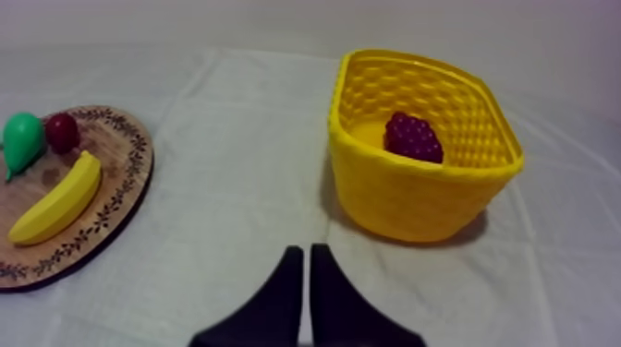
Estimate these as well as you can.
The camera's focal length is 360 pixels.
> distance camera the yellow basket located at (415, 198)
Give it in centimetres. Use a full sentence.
From where the picture was taken, the yellow basket located at (415, 198) is about 28.3 centimetres away.
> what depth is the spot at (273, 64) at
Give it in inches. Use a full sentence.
The depth of the spot at (273, 64) is 22.9 inches.
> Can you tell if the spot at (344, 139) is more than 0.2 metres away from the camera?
yep
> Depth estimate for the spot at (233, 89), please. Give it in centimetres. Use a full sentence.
From the lens, the spot at (233, 89) is about 51.7 centimetres away.
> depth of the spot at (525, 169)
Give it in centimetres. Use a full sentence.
The depth of the spot at (525, 169) is 44.0 centimetres.
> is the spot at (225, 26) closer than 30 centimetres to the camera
nope
